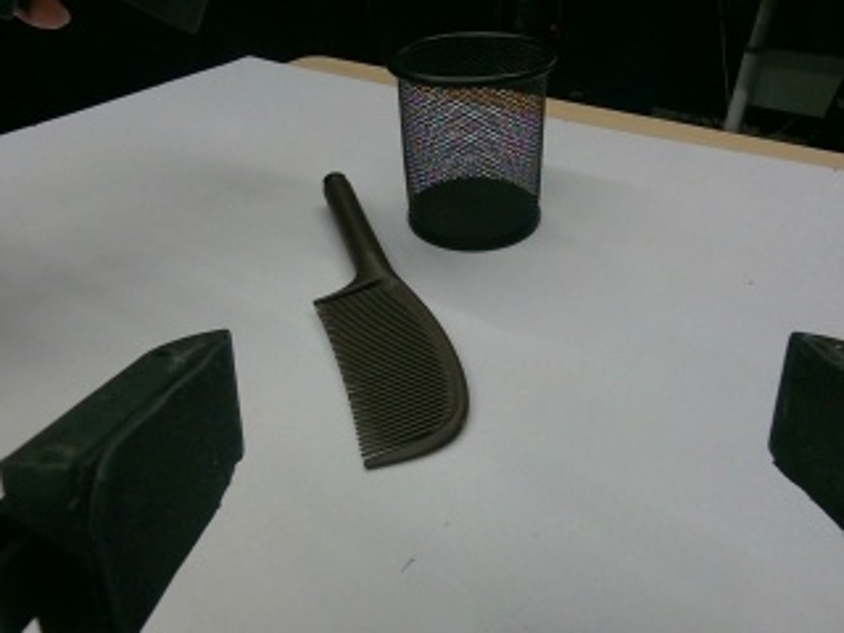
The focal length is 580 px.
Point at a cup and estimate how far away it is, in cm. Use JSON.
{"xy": [476, 191], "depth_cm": 30.9}
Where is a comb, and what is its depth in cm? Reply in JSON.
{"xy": [394, 349], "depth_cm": 26.3}
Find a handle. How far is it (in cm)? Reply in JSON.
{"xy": [370, 259], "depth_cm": 30.5}
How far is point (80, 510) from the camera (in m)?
0.055
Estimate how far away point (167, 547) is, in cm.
6.8
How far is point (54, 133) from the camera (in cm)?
48.9
